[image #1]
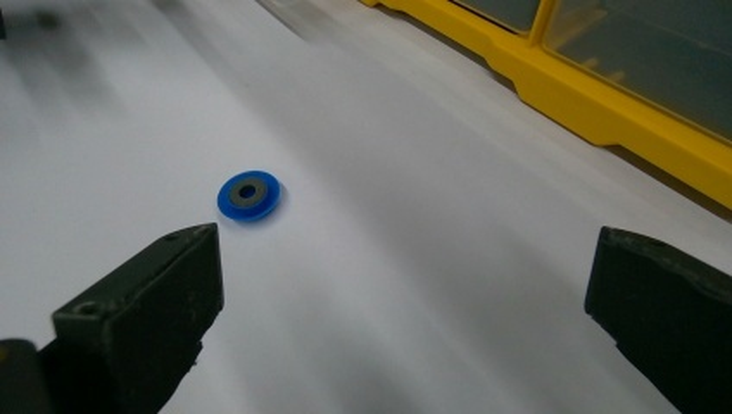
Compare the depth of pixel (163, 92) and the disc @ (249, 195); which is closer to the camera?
the disc @ (249, 195)
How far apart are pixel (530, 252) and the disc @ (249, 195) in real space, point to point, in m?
0.130 meters
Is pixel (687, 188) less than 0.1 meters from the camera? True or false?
false
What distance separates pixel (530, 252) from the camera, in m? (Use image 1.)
0.159 meters
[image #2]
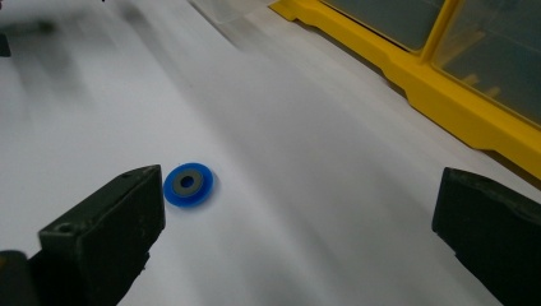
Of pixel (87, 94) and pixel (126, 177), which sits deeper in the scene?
pixel (87, 94)
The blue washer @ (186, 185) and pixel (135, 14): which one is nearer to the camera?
the blue washer @ (186, 185)
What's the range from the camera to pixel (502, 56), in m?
0.152 meters
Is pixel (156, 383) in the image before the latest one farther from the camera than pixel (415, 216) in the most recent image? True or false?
false
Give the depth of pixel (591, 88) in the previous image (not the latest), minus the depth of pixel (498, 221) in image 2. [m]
0.118 meters
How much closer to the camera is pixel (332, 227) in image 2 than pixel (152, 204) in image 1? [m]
0.037 meters
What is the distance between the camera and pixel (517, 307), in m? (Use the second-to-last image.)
0.146 meters
